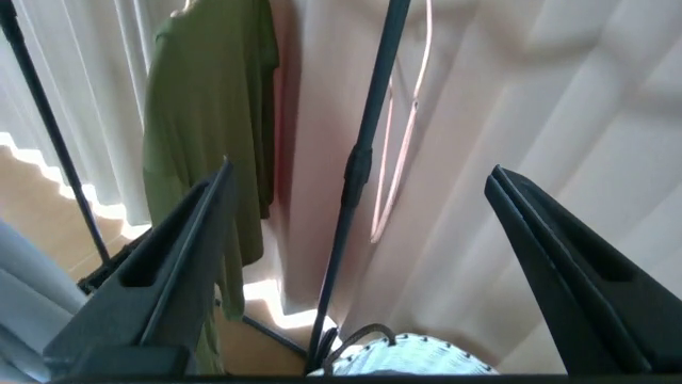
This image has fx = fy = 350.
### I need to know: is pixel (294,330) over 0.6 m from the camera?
Yes.

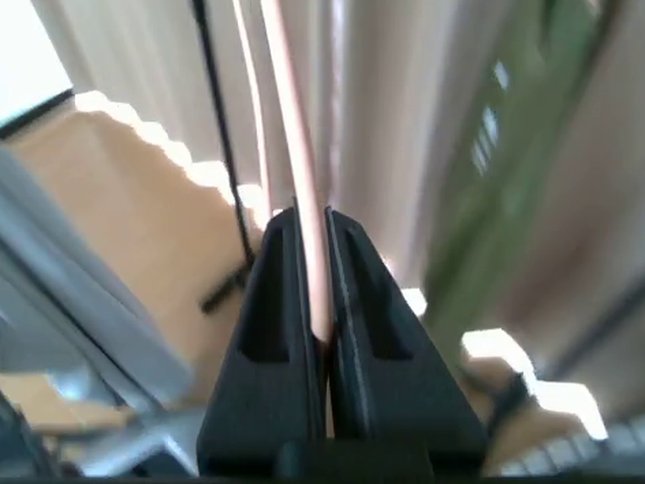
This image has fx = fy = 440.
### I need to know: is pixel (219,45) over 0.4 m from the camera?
Yes.

